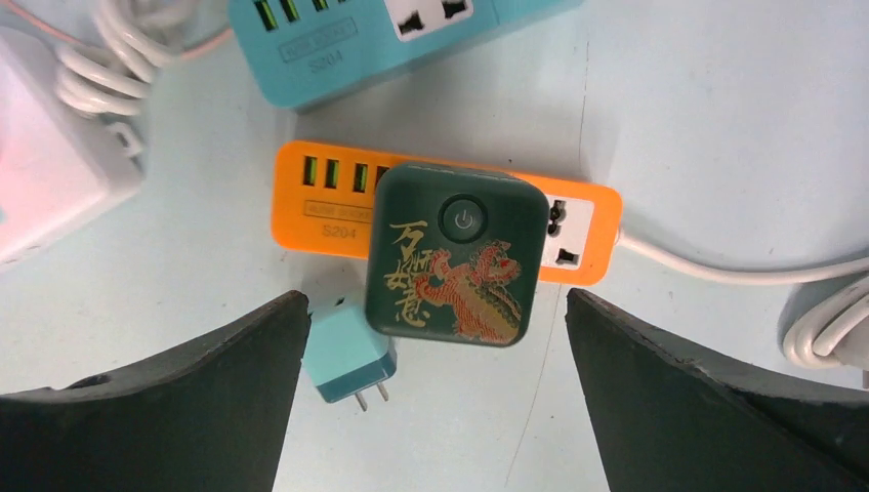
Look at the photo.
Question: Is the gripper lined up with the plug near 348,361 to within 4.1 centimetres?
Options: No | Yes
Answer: No

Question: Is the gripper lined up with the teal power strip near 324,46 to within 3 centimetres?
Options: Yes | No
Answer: No

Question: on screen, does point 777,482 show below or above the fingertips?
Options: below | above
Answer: below

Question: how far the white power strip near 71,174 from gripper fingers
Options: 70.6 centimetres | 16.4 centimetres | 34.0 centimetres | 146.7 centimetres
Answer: 16.4 centimetres

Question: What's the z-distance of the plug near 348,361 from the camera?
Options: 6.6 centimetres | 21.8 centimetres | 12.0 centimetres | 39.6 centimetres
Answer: 21.8 centimetres

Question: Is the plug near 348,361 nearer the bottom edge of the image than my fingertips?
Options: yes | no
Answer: yes

